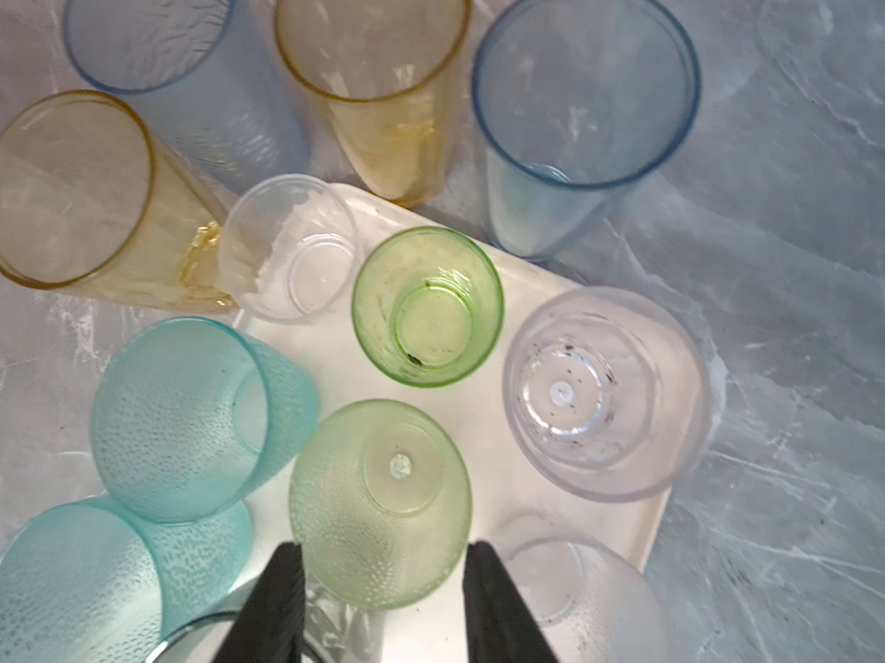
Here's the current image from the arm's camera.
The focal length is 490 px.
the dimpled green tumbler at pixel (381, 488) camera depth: 20.2cm.
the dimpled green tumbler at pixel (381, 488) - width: 7.5cm.
